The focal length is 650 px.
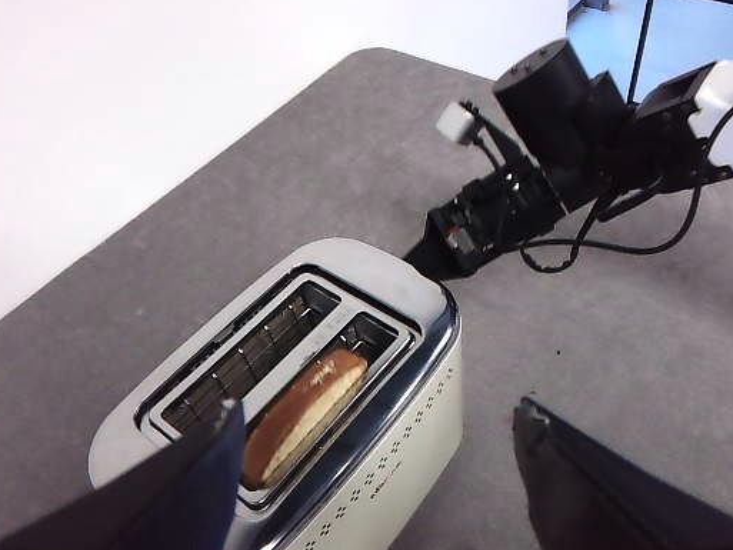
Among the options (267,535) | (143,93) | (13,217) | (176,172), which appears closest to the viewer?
(267,535)

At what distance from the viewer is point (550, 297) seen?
2.210 feet

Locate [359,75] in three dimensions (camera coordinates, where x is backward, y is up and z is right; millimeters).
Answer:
(-1007, 308, -11)

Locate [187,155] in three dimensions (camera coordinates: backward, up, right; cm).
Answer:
(-87.4, 15.9, -23.7)

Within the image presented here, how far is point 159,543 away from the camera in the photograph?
90 mm

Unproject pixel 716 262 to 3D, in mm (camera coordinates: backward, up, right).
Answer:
(-678, 13, 368)

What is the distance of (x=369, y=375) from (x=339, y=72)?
0.713m

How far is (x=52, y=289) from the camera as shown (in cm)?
77.1

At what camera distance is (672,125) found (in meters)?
0.436

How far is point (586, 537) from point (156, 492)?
0.063 meters

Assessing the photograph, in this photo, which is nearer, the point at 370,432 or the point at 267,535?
the point at 267,535

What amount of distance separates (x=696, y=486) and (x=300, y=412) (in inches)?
13.58

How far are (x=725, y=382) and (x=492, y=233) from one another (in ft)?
0.878

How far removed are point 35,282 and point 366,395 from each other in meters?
0.531

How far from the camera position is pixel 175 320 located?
712mm

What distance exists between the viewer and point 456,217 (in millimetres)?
526

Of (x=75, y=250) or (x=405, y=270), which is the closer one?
(x=405, y=270)

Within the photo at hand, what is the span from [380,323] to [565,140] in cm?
19.1

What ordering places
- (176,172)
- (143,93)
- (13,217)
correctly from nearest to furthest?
(13,217), (143,93), (176,172)

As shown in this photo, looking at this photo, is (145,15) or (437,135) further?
(437,135)

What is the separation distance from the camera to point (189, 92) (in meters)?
0.835

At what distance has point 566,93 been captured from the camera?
45.8 cm

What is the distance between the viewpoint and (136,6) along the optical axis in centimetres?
73.1
